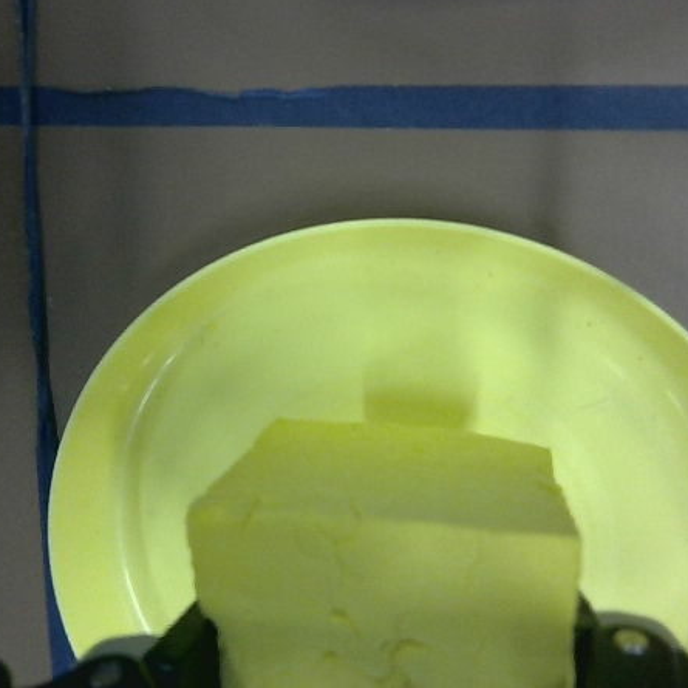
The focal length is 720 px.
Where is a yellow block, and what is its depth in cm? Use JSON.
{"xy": [387, 566], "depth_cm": 11.7}
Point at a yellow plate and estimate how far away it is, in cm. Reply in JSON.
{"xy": [665, 412], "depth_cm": 17.7}
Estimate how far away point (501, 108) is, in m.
0.174
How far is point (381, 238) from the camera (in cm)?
17.6
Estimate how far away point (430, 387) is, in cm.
18.9
